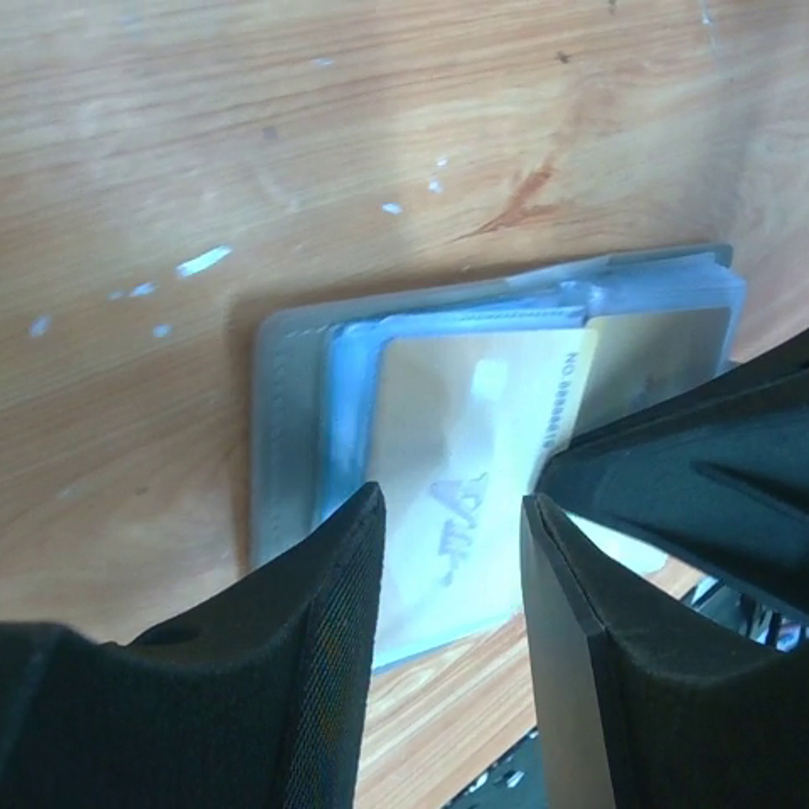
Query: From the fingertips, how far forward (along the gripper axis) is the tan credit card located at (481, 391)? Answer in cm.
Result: 2.2 centimeters
